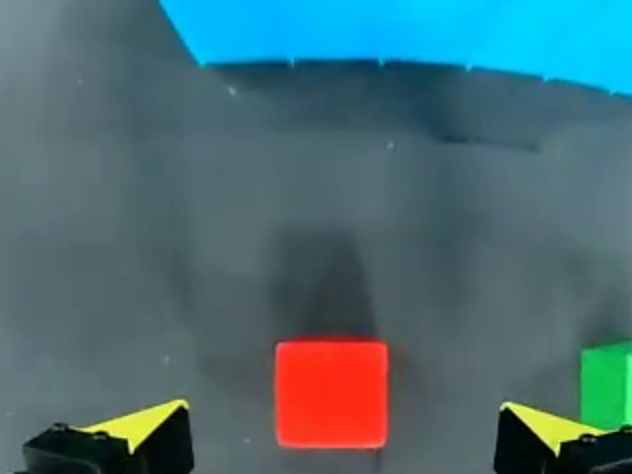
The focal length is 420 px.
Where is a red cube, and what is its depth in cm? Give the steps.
Position in the image: (331, 395)
Edges: (275, 395), (389, 395)
Apparent size = 389 - 275 = 114 px
Physical size ~ 3.0 cm
Distance = focal length * physical size / apparent size = 420 * 3.0 / 114 = 11.1 cm
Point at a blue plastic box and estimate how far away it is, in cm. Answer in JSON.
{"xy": [427, 27], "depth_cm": 12.7}
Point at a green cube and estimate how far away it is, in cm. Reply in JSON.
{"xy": [631, 387], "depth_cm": 10.8}
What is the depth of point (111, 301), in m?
0.138
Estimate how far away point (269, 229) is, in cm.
14.3
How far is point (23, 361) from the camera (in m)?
0.134
